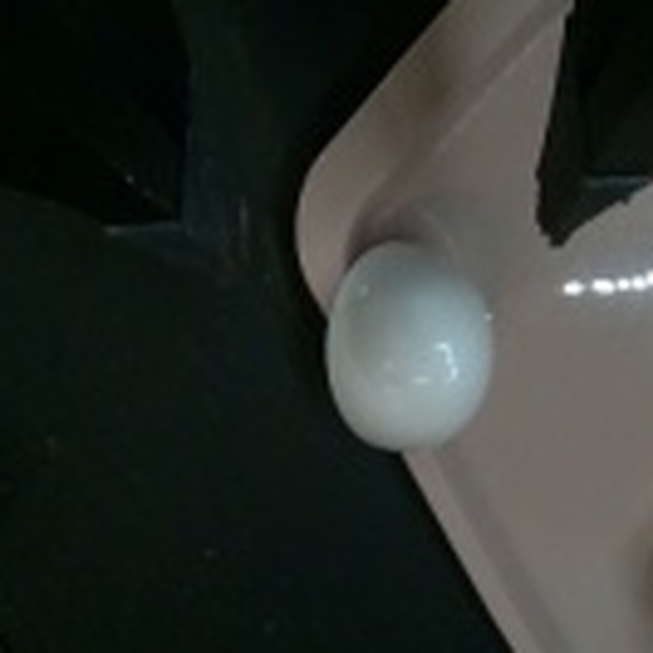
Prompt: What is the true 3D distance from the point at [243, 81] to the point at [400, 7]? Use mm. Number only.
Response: 40

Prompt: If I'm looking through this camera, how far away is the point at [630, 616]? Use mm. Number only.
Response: 221

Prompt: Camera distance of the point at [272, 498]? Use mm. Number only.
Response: 207

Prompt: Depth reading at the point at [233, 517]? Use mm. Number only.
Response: 208

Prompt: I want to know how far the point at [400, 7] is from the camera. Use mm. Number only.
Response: 184

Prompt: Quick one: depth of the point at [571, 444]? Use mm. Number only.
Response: 208

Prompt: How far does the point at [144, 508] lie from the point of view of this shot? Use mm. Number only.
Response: 206

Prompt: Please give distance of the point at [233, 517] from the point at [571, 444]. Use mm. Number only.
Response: 93

